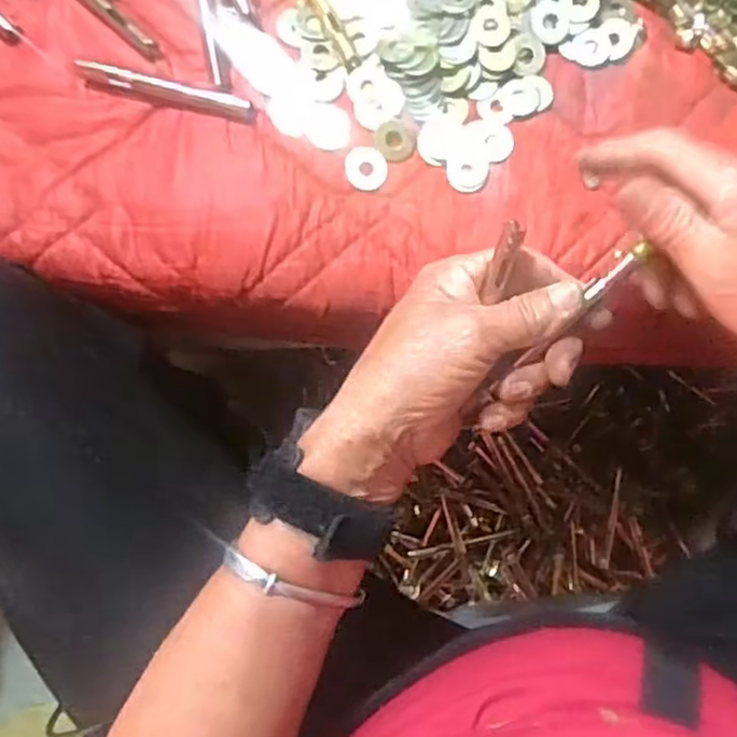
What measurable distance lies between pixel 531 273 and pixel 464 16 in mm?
175

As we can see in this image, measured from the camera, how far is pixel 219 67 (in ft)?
1.438

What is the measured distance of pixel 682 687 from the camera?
33.0cm

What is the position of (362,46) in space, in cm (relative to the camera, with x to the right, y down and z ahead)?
(0.4, -17.5, 42.7)

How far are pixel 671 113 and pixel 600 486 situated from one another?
1.262 ft

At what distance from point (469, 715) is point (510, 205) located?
0.879 feet

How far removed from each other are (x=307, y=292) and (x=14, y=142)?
0.170m

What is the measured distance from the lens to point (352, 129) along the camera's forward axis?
42.3cm

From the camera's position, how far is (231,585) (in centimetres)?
32.4

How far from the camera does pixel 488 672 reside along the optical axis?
0.359m

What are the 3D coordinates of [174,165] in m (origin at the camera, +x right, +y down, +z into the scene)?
(-0.096, -0.106, 0.433)

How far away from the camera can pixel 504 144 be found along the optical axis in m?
0.411

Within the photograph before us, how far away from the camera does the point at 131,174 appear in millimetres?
435

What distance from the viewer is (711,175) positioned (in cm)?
28.7

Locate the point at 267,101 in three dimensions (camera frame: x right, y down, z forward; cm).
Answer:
(-4.7, -14.3, 43.3)

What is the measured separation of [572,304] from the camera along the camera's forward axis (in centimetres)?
32.0
